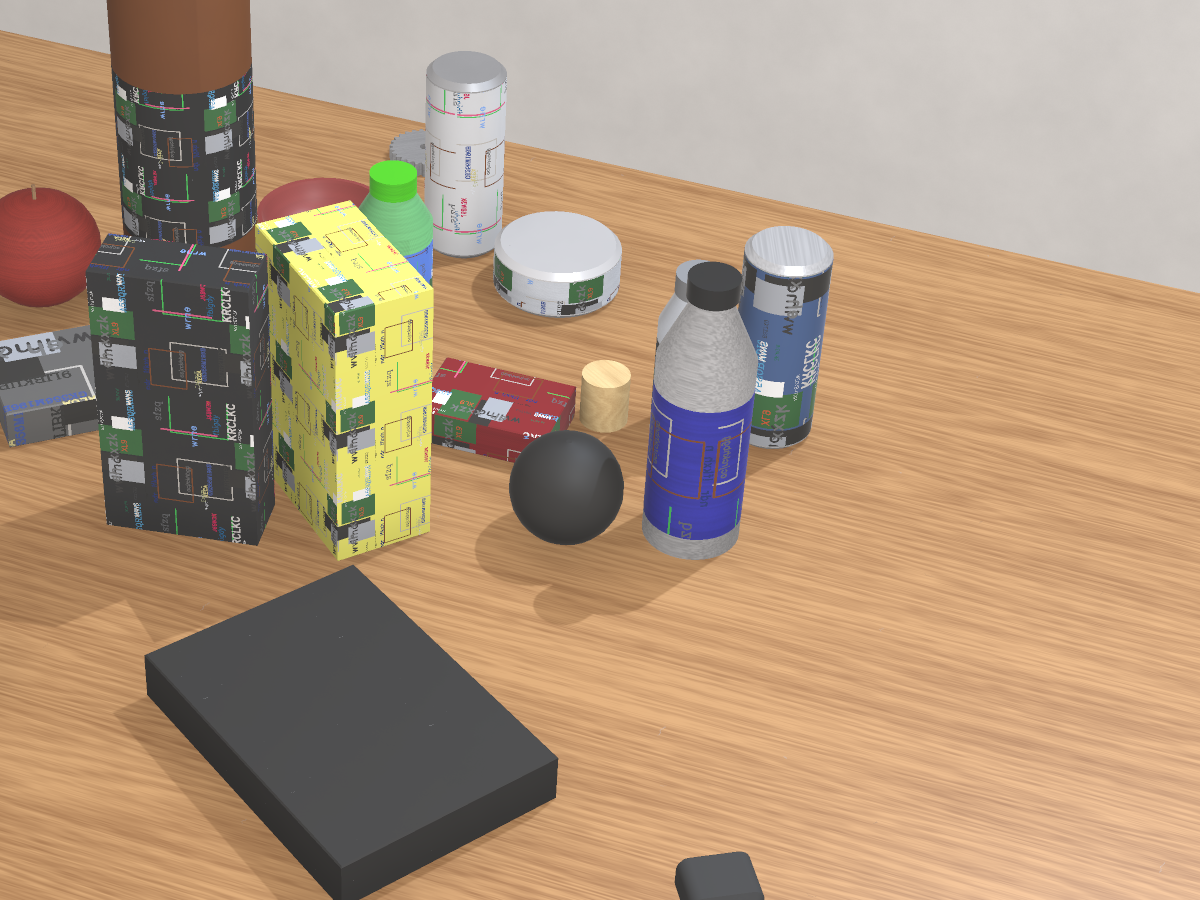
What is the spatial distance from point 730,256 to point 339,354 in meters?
0.44

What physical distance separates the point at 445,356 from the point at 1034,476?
1.249 ft

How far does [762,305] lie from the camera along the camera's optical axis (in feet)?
4.81

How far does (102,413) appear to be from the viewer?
1.39 metres

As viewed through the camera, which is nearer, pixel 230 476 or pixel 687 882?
pixel 687 882

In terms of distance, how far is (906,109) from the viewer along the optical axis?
73.56 inches

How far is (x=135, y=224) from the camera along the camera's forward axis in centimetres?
160.1

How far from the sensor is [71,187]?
1.73 meters

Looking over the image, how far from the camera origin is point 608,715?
133.0 centimetres

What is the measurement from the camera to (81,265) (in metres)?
1.58

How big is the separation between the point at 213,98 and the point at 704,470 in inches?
15.86

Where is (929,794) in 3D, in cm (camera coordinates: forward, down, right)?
(129.6, 18.0, 17.3)

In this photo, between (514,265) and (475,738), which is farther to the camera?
(514,265)

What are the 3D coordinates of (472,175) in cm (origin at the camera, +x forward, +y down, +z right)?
(164.1, -18.2, -8.5)

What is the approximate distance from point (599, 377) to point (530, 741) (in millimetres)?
322

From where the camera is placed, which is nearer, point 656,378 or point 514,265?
point 656,378

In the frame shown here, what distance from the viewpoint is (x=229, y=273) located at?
1.33 metres
